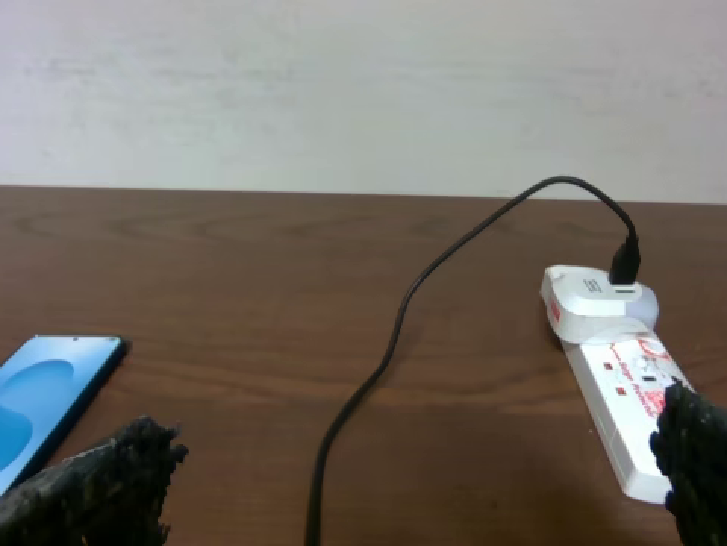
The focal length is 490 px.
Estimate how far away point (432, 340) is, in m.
0.38
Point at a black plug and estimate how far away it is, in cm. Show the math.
Location: (627, 260)
Edges: (620, 284), (633, 236)
Span in pixels = √((633 - 620)² + (284 - 236)²) = 50 px
Real span ≈ 3.4 cm
Distance = focal length · real span / span in pixels = 490 · 3.4 / 50 = 33.3 cm
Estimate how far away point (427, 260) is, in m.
0.48
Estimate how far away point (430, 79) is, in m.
0.54
